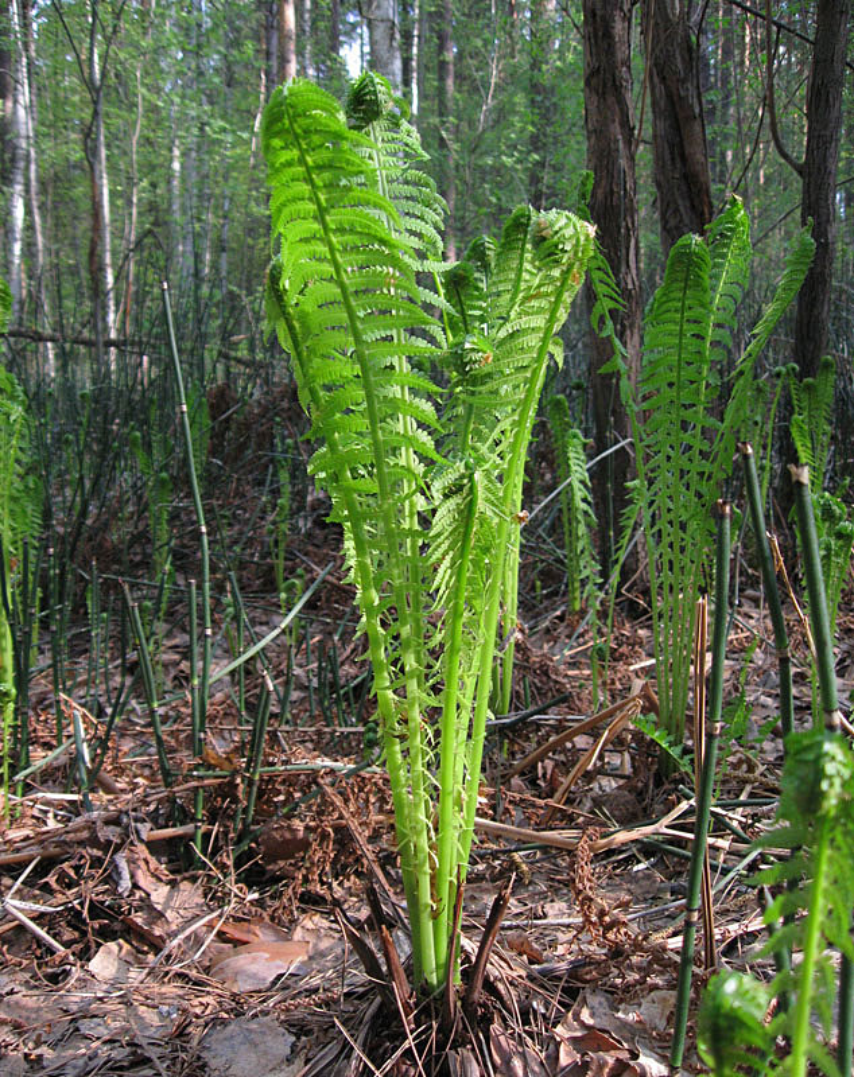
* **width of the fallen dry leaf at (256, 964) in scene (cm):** 3
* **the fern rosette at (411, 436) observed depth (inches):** 22
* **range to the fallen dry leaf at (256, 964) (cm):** 71
